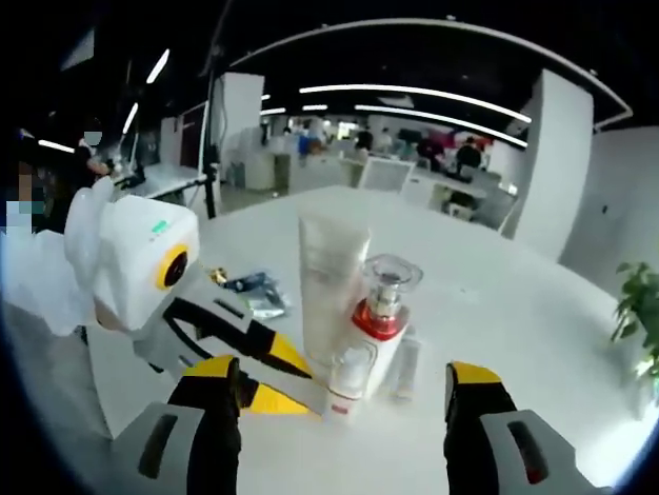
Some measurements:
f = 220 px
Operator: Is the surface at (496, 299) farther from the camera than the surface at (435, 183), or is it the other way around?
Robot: The surface at (435, 183)
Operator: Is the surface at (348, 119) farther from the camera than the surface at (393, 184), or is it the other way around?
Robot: The surface at (348, 119)
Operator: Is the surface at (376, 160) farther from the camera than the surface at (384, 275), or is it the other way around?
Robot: The surface at (376, 160)
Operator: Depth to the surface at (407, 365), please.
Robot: 0.24 m
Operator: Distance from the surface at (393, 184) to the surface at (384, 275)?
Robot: 1.82 m
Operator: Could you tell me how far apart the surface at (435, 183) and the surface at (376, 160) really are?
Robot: 0.83 m
